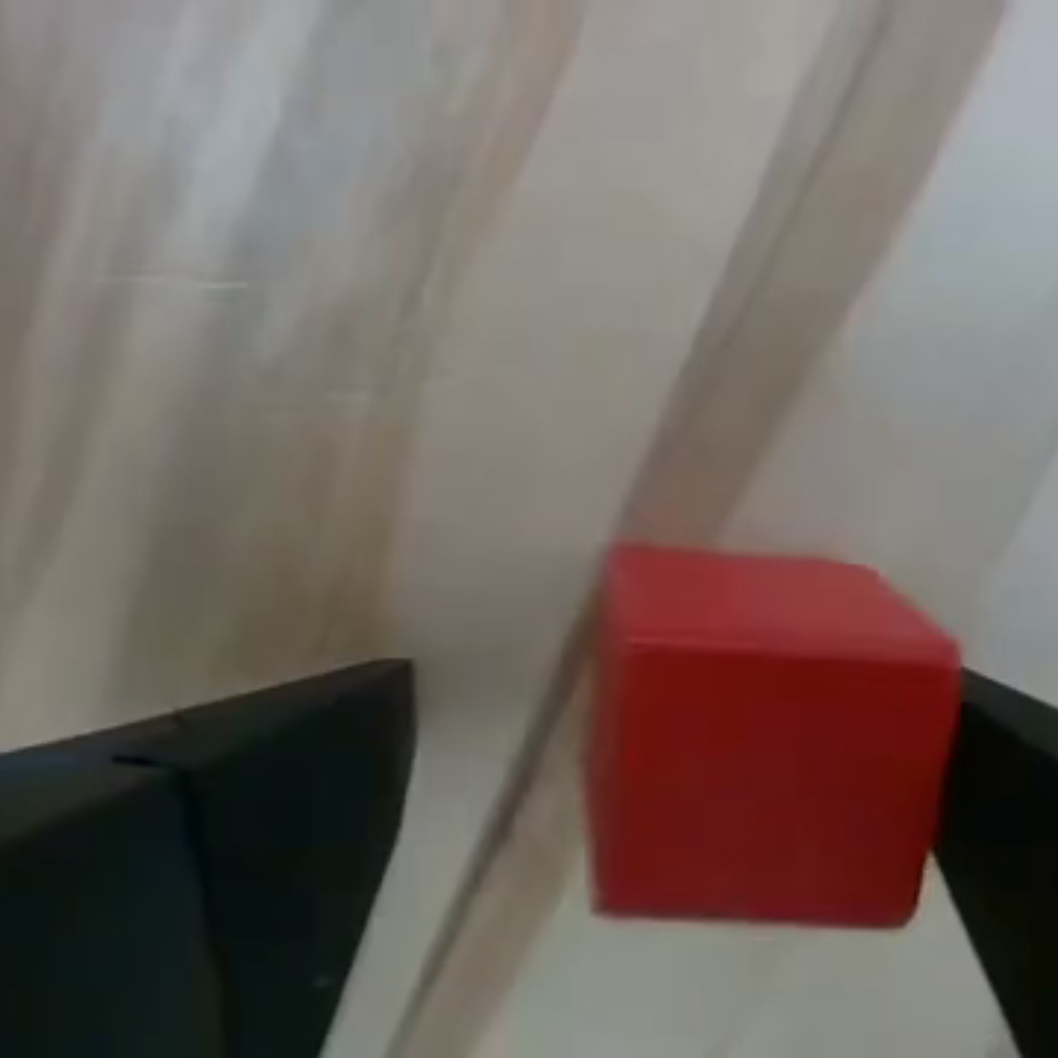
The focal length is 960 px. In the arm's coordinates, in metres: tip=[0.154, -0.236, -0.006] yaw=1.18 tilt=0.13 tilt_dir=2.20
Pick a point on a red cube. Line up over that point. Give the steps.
Red cube: at (768, 771)
Where the gripper would land: (659, 703)
Gap right in the picture ~ 0.008 m
Gap up in the picture ~ 0.001 m
Picture right, in the arm's axes = (cos(yaw), sin(yaw)) = (cos(1.18), sin(1.18)) = (0.381, 0.925)
Picture up, in the arm's axes = (-sin(yaw), cos(yaw)) = (-0.925, 0.381)
Move = gap right * picture right + gap up * picture up = 0.008 * (0.381, 0.925) + 0.001 * (-0.925, 0.381) = (0.002, 0.008) m
New position = tip + move = (0.154, -0.236) + (0.002, 0.008) = (0.156, -0.228) m
Distance to move = sqrt(0.002**2 + 0.008**2) = 0.008 m
Lined up before the move (within 0.02 m)? 0.008 < 0.02, so yes
